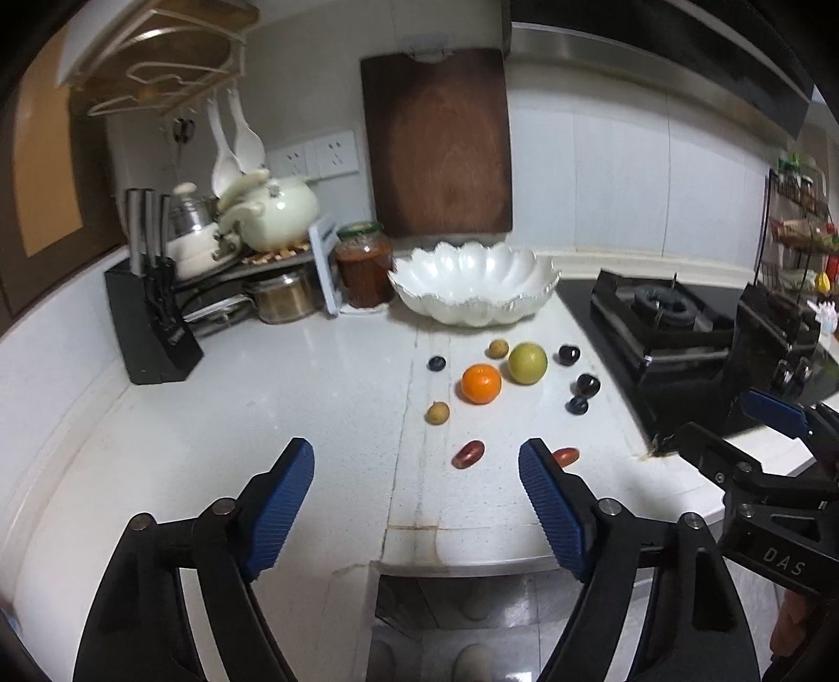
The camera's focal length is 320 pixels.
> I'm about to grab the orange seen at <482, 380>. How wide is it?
I'd put it at 4.4 centimeters.
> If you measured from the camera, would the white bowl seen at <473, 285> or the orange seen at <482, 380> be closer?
The orange is nearer.
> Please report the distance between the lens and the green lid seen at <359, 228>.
It's roughly 50.9 centimeters from the lens.
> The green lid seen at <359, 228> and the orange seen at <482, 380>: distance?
Straight line: 33.9 centimeters.
